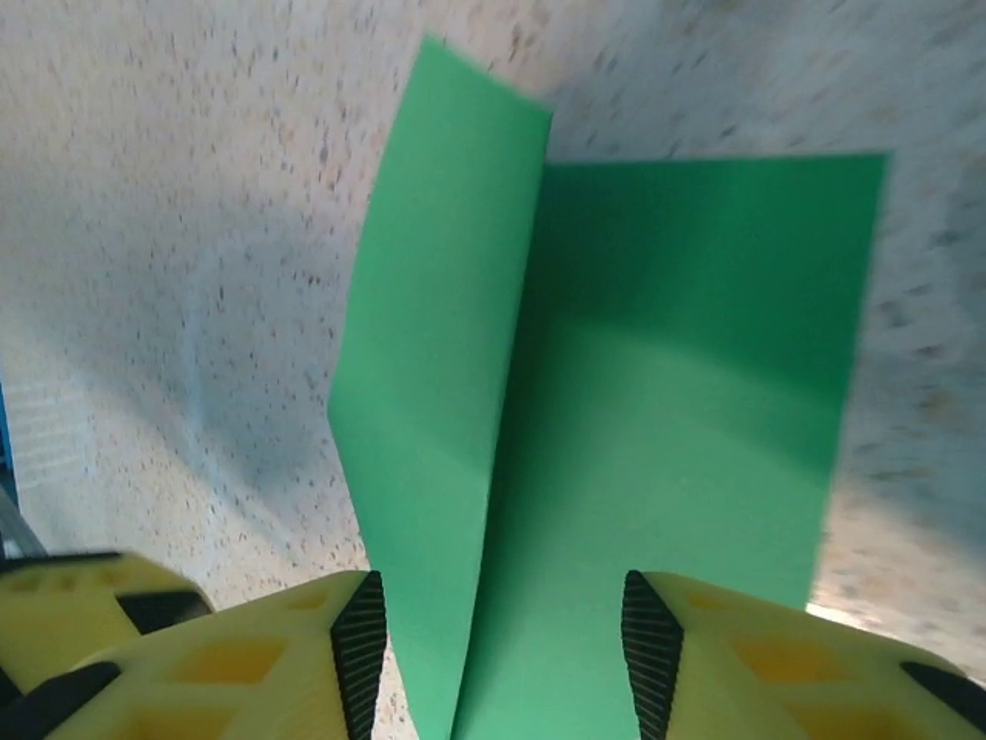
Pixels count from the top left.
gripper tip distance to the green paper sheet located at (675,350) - 2.3 in.
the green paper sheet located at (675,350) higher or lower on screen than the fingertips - Higher.
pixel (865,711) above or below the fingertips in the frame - Below.
